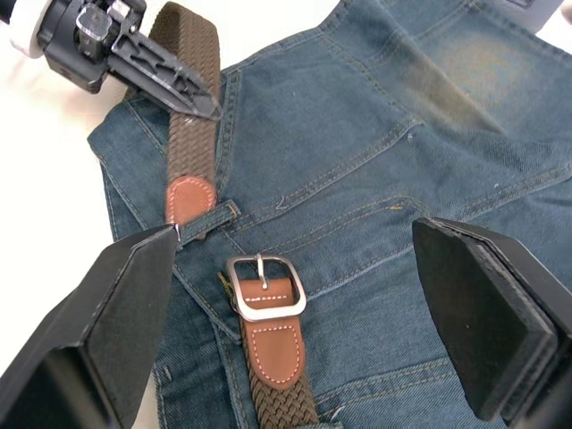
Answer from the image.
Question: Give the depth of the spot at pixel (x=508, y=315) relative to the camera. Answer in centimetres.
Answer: About 6.1 cm.

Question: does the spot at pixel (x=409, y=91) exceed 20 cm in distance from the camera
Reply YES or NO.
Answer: YES.

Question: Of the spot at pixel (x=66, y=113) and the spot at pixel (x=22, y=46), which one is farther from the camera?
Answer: The spot at pixel (x=66, y=113).

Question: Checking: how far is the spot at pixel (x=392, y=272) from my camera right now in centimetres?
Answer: About 22.7 cm.

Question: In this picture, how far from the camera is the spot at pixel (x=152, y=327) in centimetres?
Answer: About 8.1 cm.

